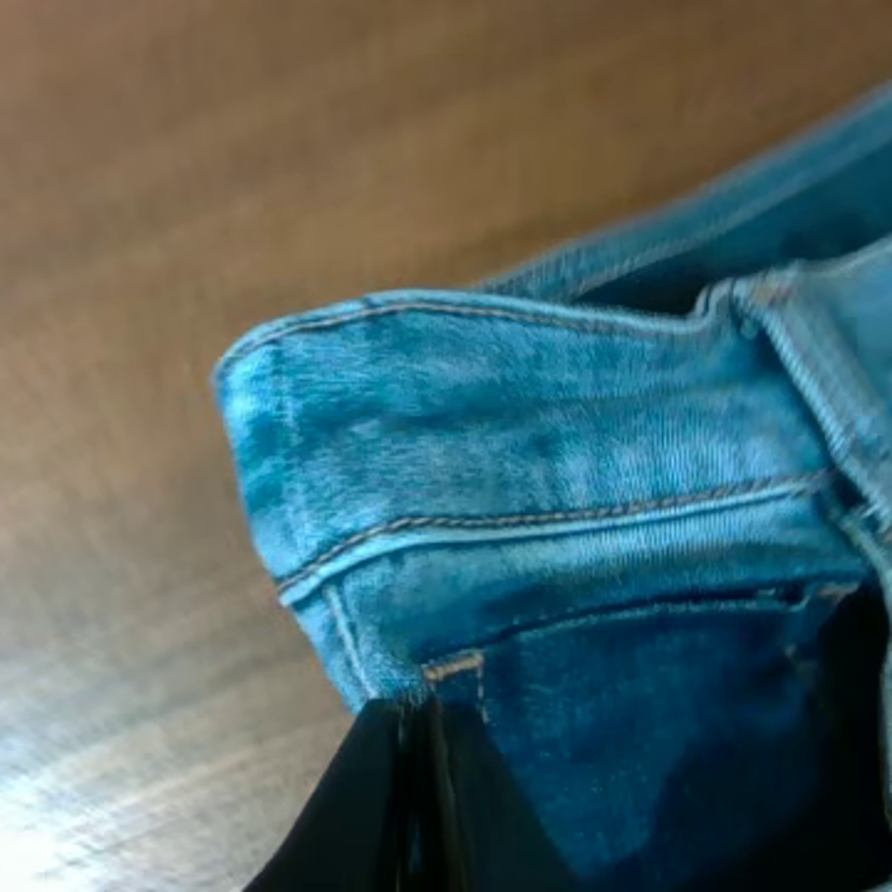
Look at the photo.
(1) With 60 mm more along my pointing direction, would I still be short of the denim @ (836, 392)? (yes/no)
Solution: Yes.
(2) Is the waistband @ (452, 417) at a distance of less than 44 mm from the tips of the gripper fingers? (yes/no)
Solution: No.
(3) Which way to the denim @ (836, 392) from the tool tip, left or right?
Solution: Right for the denim @ (836, 392).
